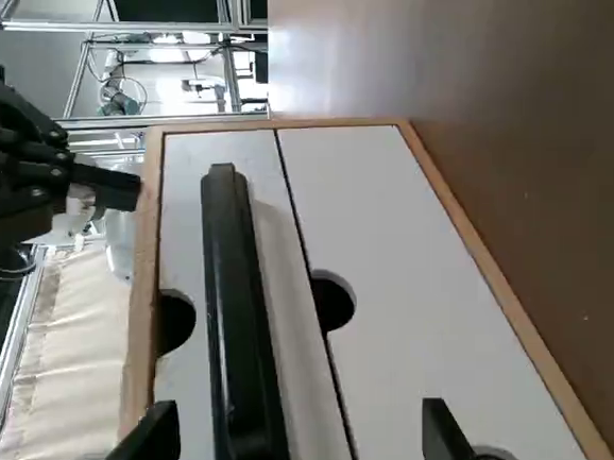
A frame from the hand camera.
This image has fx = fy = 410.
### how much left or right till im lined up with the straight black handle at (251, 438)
Left by 18 mm

